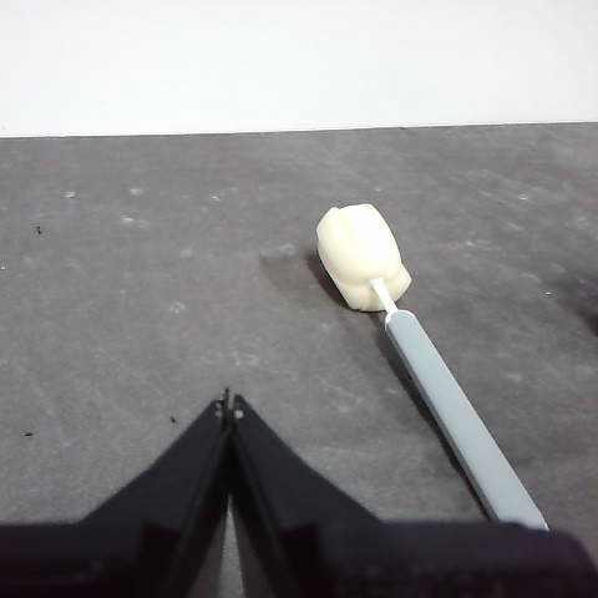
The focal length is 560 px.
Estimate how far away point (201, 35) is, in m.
0.679
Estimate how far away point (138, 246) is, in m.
0.472
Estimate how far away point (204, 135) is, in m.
0.741
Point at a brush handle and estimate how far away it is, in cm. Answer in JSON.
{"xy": [497, 485], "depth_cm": 25.9}
